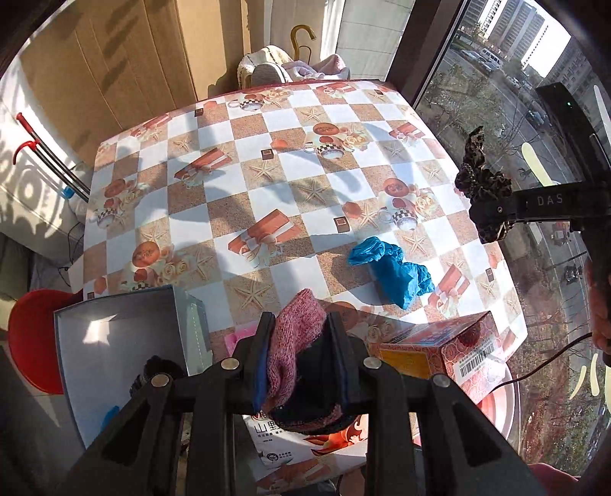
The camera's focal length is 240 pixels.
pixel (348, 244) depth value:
33.7 cm
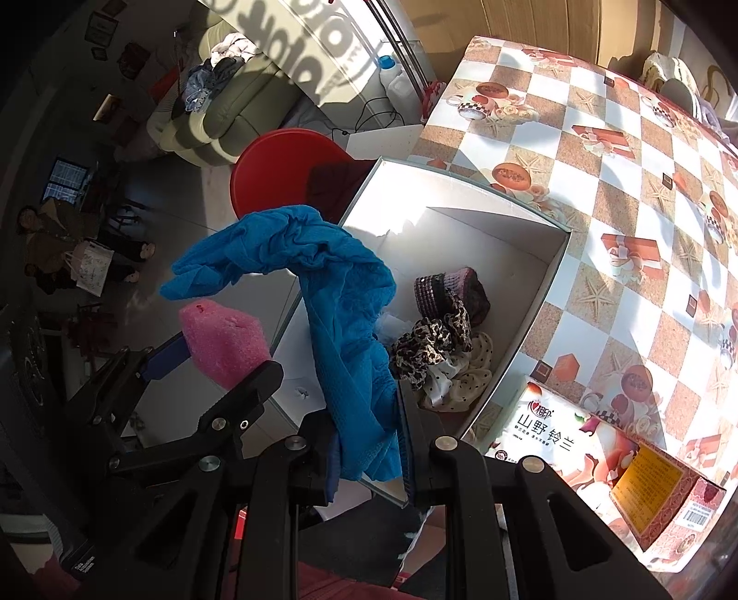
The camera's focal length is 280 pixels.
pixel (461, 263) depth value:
32.0 cm
